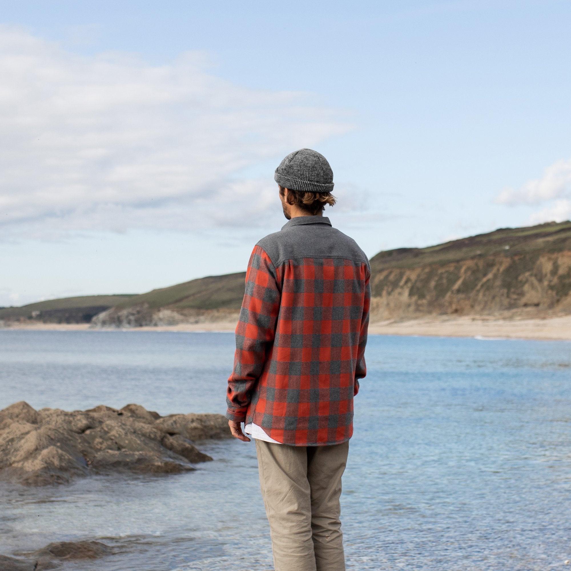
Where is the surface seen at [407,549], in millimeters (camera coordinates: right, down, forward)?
(1033, 2237, 5617)

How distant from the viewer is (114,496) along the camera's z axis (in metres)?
7.51

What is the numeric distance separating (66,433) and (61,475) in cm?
114

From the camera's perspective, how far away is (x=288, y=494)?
3.20 m

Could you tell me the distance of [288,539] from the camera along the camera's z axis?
321cm

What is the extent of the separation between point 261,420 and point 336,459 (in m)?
0.46

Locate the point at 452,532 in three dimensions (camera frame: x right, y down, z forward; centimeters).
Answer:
(153, 226, 608)

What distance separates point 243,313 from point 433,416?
504 inches

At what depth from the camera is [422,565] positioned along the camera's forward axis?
5227mm

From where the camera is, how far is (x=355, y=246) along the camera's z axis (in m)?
3.33

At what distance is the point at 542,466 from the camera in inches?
352

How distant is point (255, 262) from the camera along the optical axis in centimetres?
315

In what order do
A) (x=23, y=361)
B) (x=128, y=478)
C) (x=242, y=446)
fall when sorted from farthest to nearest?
(x=23, y=361)
(x=242, y=446)
(x=128, y=478)

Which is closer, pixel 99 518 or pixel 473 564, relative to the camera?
pixel 473 564

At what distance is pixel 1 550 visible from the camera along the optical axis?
5434mm

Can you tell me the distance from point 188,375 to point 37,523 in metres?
25.2

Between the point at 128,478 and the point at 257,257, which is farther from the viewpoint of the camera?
the point at 128,478

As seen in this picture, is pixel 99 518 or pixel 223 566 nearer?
pixel 223 566

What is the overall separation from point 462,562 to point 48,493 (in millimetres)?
4631

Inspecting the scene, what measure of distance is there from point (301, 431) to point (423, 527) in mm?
3696

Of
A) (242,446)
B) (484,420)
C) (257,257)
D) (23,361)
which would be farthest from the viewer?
(23,361)

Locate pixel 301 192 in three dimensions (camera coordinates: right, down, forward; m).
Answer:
(0.08, -0.47, 3.36)

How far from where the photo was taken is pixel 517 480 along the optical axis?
321 inches
